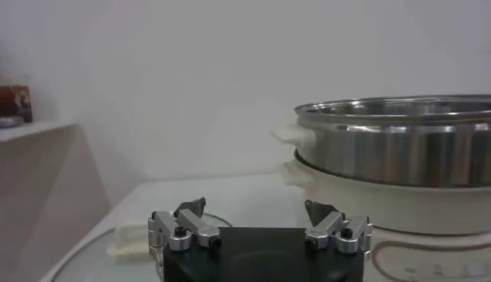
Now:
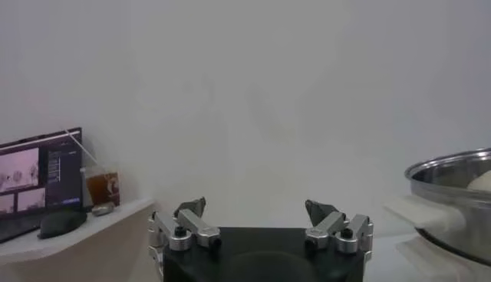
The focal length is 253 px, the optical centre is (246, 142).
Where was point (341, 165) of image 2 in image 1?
[262, 106]
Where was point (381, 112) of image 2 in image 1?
[304, 60]
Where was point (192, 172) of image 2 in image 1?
[116, 96]
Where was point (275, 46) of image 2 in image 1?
out of view
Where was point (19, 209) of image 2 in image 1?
out of view
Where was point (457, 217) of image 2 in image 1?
[311, 135]
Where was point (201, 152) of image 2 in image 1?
[126, 76]
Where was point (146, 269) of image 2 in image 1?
[65, 189]
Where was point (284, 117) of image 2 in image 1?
[214, 51]
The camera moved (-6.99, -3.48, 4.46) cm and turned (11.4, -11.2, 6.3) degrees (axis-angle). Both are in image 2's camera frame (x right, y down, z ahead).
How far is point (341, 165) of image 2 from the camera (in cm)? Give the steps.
In image 1: (262, 106)
Lens distortion: small
Without the rotation = (262, 106) rotated by (-11.4, 11.2, -6.3) degrees = (311, 152)
Disparity in x = 311 - 341 = -30 px
Pixels from centre = 311 - 246 = 65 px
Depth = (focal length * move right - pixels from centre * move ahead) / disparity = (253 * (-6.99) - 65 * 4.46) / (-30) = (-1768.47 - 289.9) / (-30) = -2058.37 / (-30) = 68.6 cm
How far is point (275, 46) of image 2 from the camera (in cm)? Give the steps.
In image 1: out of view, so can't triangulate
Estimated depth ~ 68.9 cm
